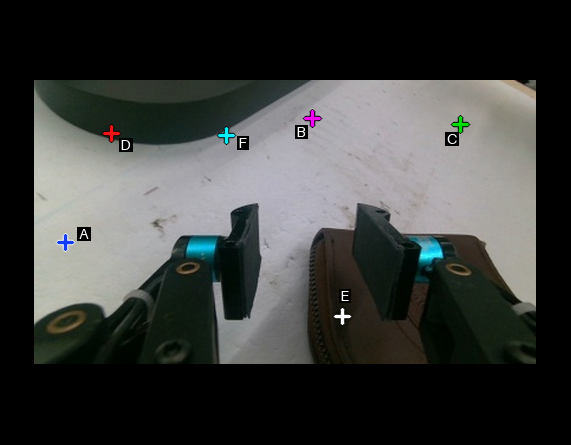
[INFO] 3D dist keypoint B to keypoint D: 14.7 centimeters
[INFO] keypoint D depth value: 15.6 centimeters
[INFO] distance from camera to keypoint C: 27.7 centimeters
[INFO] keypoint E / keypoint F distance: 14.4 centimeters
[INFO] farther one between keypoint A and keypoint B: keypoint B
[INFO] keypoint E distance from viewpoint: 10.5 centimeters
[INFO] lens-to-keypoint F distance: 18.4 centimeters
